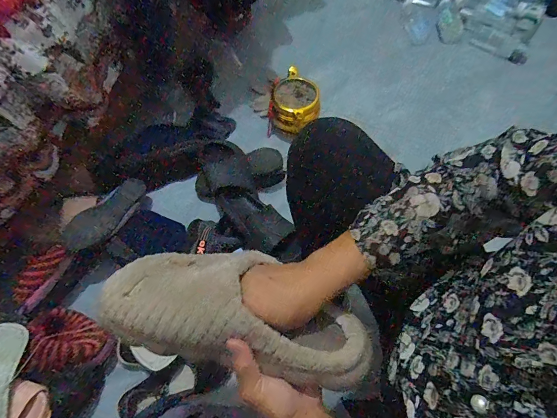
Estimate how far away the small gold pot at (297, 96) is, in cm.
89.7
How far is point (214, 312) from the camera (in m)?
0.276
